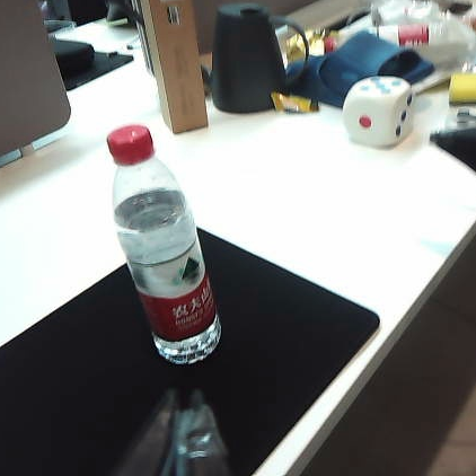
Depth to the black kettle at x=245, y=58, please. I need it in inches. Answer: I'd estimate 35.0in.
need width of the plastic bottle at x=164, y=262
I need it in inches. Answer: 2.3in wide.
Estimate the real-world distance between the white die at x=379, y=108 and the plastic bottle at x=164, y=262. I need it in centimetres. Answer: That's roughly 45.8cm.
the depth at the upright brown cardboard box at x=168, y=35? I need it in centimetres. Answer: It's roughly 81.2cm from the lens.
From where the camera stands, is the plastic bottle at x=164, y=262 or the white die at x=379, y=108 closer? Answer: It looks like the plastic bottle is nearer.
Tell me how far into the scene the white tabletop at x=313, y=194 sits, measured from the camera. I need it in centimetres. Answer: Estimated at 68.3cm.
